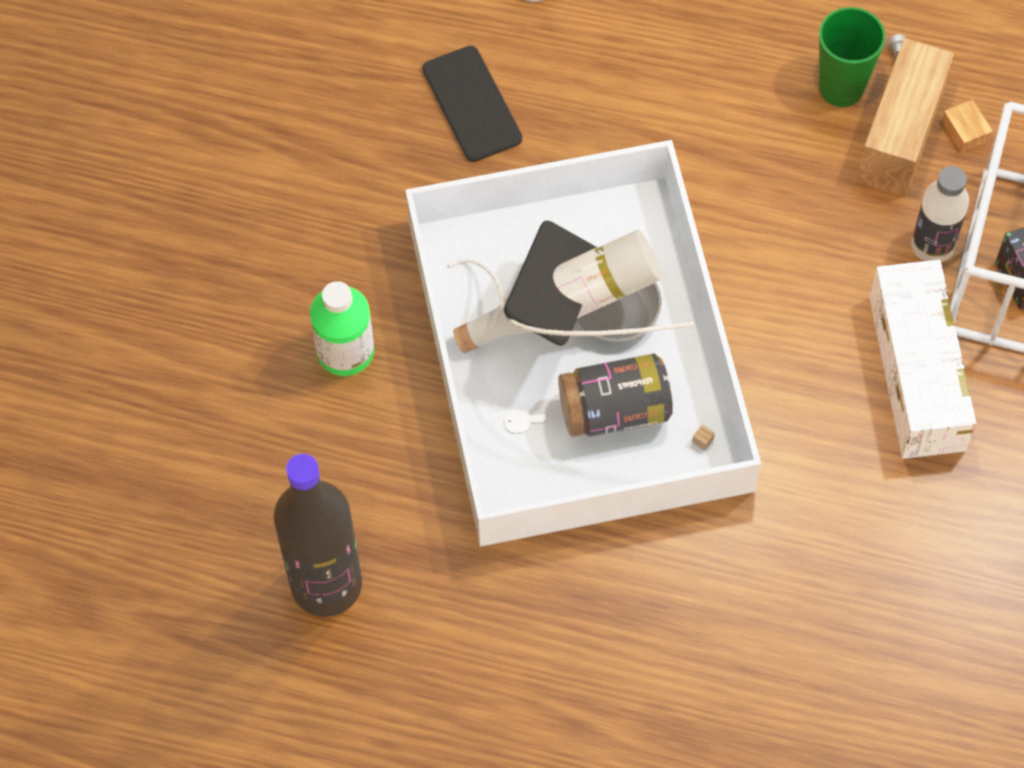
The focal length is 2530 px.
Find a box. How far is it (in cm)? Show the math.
Location: (922, 359)
Edge pixels: (903, 264), (941, 453)
Span in pixels = sqrt((941 - 903)**2 + (453 - 264)**2) = 193 px
Real span ~ 20.9 cm
Distance = focal length * real span / span in pixels = 2530 * 20.9 / 193 = 274.0 cm
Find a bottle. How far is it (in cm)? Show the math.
Location: (941, 216)
Edge pixels: (920, 208), (963, 220)
Span in pixels = sqrt((963 - 920)**2 + (220 - 208)**2) = 45 px
Real span ~ 4.8 cm
Distance = focal length * real span / span in pixels = 2530 * 4.8 / 45 = 269.9 cm
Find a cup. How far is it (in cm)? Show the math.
Location: (848, 54)
Edge pixels: (819, 56), (878, 56)
Span in pixels = 878 - 819 = 59 px
Real span ~ 6.6 cm
Distance = focal length * real span / span in pixels = 2530 * 6.6 / 59 = 283.0 cm
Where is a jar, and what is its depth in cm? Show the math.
Location: (616, 396)
Edge pixels: (561, 406), (669, 385)
Span in pixels = sqrt((669 - 561)**2 + (406 - 385)**2) = 110 px
Real span ~ 11.6 cm
Distance = focal length * real span / span in pixels = 2530 * 11.6 / 110 = 266.8 cm
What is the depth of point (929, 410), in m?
2.658
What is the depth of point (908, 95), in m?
2.820
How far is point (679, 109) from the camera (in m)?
2.905
